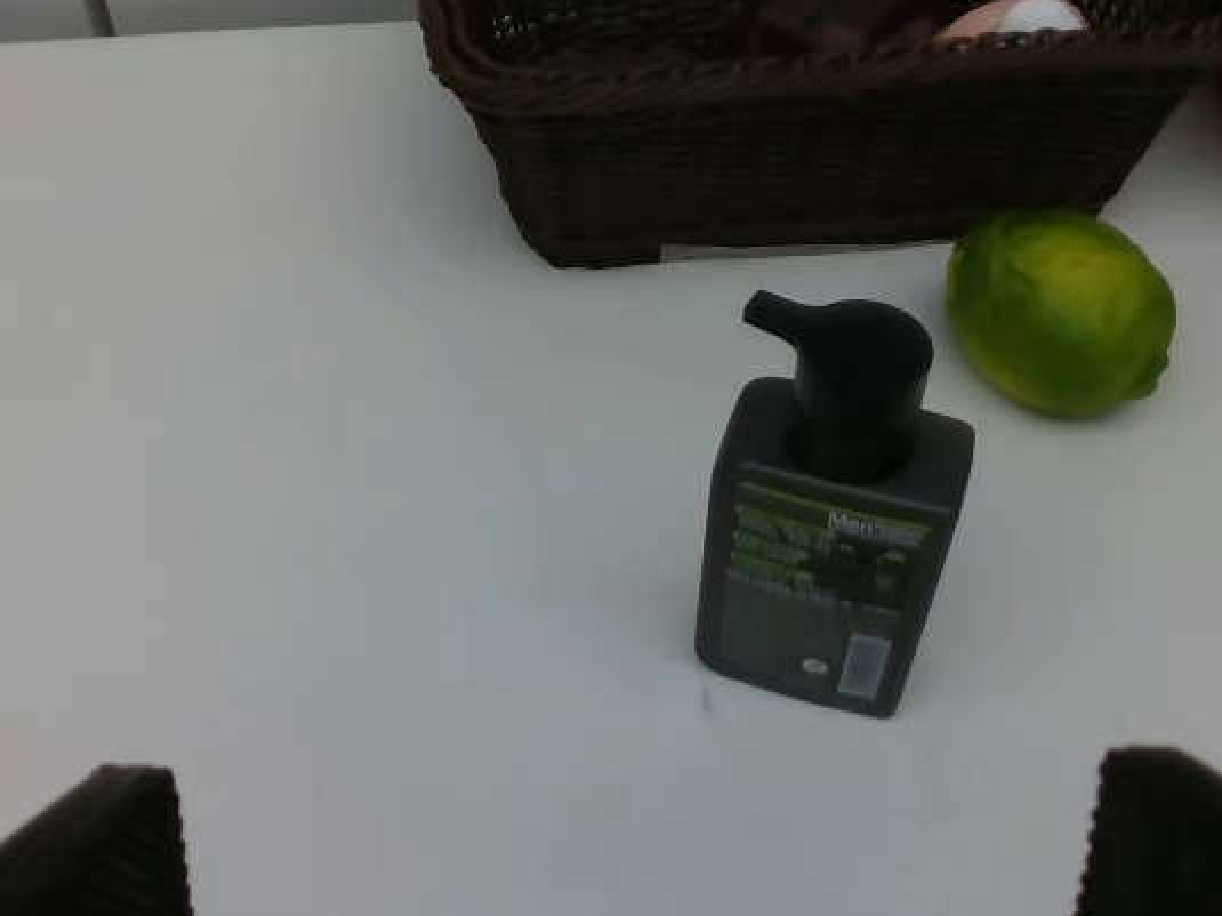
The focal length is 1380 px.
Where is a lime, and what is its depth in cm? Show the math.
Pixel: (1058, 304)
Edge pixels: (1060, 211), (1060, 414)
Size in the image = 414 - 211 = 203 px
True size ≈ 7.0 cm
Depth = focal length × true size / size in the image = 1380 × 7.0 / 203 = 47.6 cm
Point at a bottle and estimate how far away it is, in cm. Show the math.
Pixel: (841, 478)
Edge pixels: (713, 477), (955, 524)
Size in the image = √((955 - 713)² + (524 - 477)²) = 247 px
True size ≈ 6.1 cm
Depth = focal length × true size / size in the image = 1380 × 6.1 / 247 = 34.1 cm
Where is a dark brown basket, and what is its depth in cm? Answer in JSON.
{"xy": [581, 26], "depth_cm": 61.3}
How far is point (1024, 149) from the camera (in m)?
0.511
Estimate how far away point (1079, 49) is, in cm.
46.4
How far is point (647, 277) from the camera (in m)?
0.537
